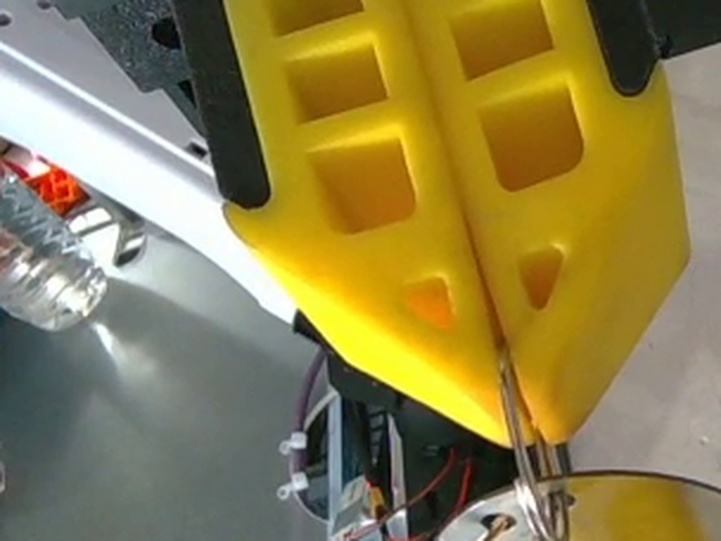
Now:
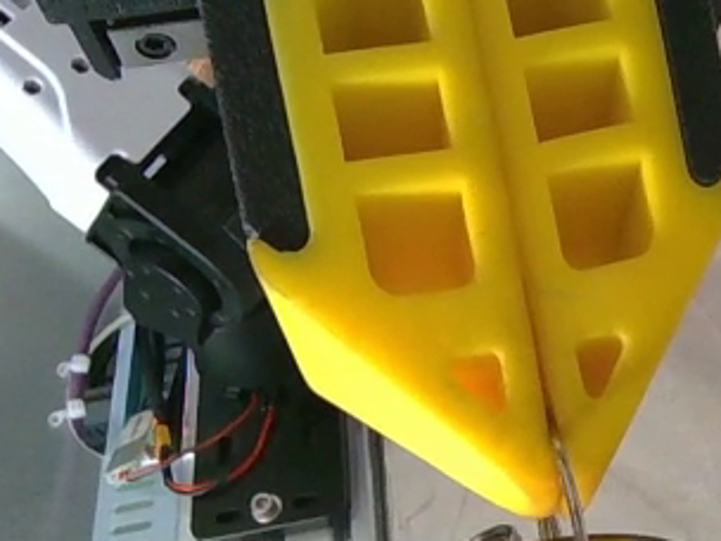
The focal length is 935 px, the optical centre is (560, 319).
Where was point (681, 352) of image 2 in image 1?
out of view
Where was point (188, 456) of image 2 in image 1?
[400, 513]
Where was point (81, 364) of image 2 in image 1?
[300, 440]
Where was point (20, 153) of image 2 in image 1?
[230, 260]
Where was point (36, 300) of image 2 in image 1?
[256, 388]
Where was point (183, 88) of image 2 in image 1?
hidden
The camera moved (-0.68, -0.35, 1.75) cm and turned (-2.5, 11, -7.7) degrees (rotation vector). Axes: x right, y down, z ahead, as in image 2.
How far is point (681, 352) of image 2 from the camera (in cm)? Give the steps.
Match in image 1: out of view, so can't triangulate
Depth by eye ≈ 45.7 cm
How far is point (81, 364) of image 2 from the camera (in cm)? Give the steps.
Match in image 1: (300, 440)
Lens distortion: small
With the camera's turn undone = (300, 440) rotated by (2.5, -11, 7.7) degrees = (82, 355)
Parallax in y = 355 − 364 = -9 px, too small to triangulate
Depth by eye ≈ 46.9 cm
